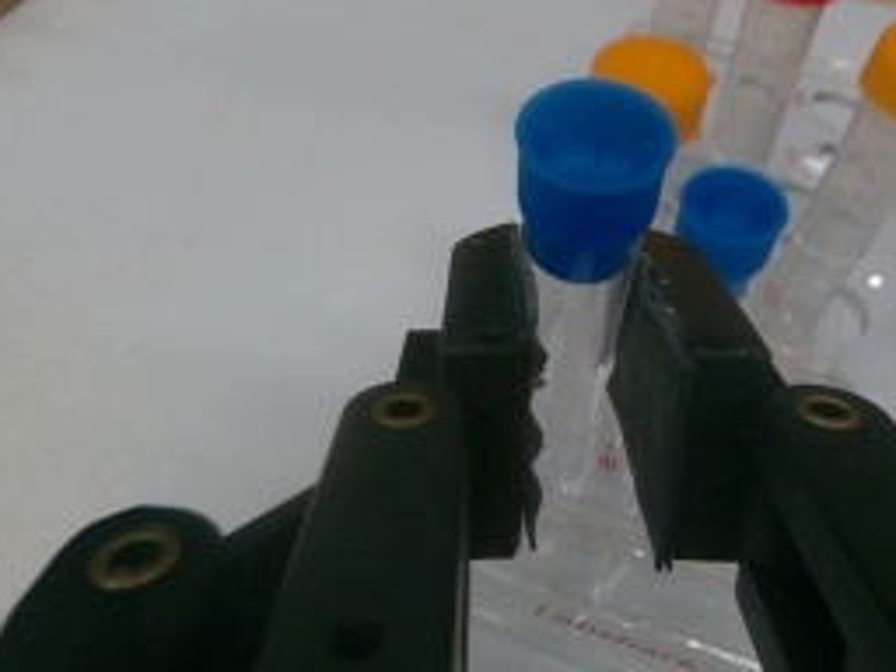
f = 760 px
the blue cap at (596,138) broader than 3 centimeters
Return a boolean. false
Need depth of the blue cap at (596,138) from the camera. about 7.0 centimeters
